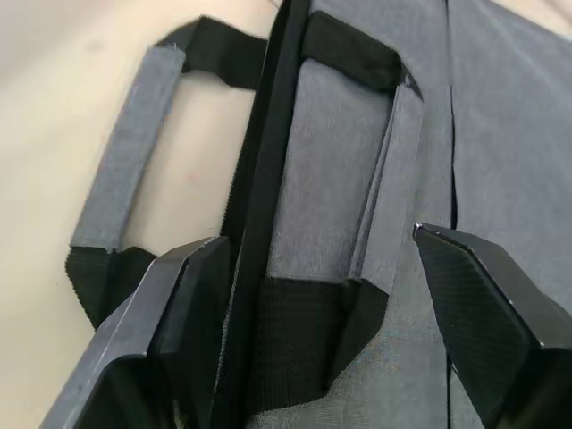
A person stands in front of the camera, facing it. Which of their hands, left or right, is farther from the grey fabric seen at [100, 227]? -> Left
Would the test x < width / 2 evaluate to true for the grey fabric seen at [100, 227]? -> Yes
